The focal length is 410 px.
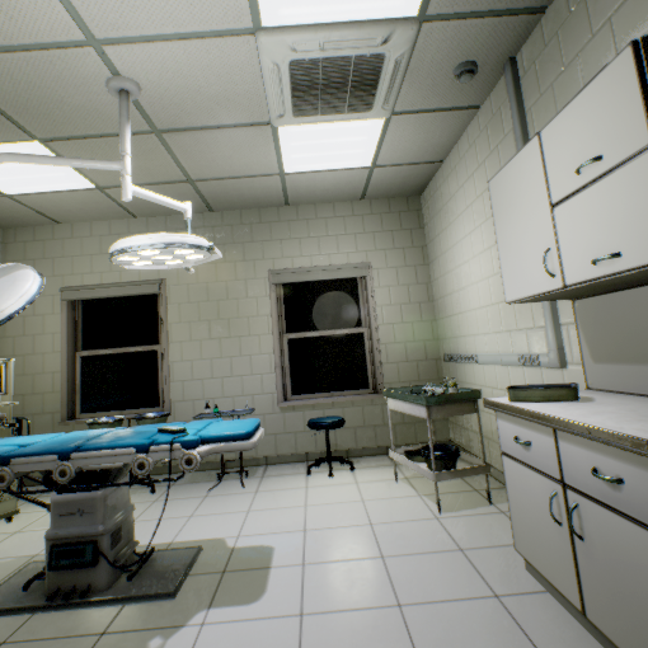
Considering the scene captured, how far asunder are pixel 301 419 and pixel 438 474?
2.25 metres

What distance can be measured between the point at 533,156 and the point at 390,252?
10.9 feet

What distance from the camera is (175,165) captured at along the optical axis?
396cm

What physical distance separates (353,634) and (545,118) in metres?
3.12

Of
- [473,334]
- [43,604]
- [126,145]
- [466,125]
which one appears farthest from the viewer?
[473,334]

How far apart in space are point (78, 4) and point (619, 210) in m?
2.84

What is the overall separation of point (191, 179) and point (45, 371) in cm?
312

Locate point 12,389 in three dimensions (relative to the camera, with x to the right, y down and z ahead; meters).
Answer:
(-3.10, 0.64, 4.01)

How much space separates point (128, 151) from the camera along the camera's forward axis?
2707 mm

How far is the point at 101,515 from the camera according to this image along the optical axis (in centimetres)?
248

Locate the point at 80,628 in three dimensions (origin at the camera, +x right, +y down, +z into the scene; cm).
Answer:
(-126, 157, 218)

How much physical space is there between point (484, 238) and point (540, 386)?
1765 mm

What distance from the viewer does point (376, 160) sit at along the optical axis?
14.0 feet

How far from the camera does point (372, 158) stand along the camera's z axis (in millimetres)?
4228

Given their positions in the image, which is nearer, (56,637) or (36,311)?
(56,637)

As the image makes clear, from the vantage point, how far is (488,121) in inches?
132

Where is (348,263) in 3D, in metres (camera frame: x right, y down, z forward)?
(0.32, -0.81, 5.32)

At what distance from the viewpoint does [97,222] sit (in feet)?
17.3

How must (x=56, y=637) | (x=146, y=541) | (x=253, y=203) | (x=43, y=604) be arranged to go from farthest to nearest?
1. (x=253, y=203)
2. (x=146, y=541)
3. (x=43, y=604)
4. (x=56, y=637)

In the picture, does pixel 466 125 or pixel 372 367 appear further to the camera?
pixel 372 367

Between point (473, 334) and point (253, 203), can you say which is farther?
point (253, 203)

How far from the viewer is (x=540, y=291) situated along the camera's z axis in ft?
7.04

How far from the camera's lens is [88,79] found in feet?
8.68
